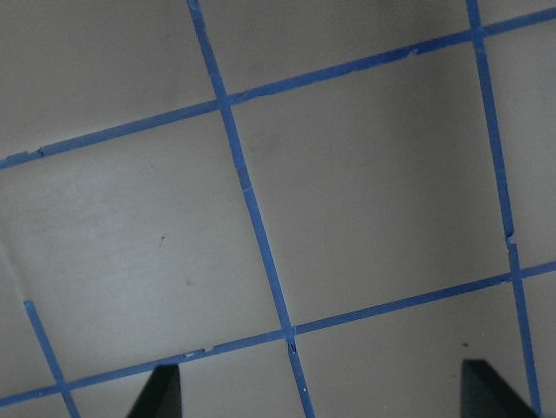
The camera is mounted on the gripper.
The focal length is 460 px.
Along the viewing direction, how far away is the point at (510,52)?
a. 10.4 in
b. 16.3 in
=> b. 16.3 in
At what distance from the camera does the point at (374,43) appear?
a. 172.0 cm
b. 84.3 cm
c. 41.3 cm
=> c. 41.3 cm
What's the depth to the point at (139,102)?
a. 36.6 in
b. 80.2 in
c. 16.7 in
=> c. 16.7 in
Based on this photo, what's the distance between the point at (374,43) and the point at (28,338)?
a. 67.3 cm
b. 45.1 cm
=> b. 45.1 cm
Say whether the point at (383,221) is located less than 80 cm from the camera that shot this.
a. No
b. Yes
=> b. Yes
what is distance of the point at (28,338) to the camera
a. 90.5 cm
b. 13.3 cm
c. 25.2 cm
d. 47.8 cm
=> d. 47.8 cm
